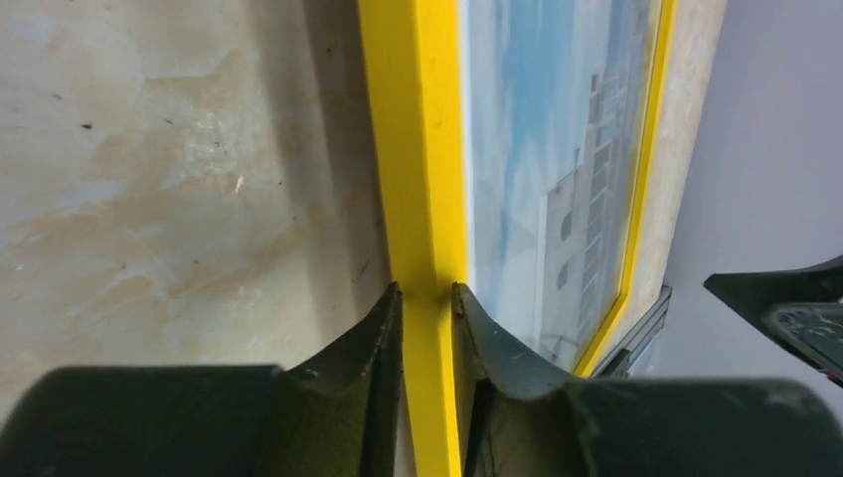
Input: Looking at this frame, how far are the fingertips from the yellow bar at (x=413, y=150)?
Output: 0.051 metres.
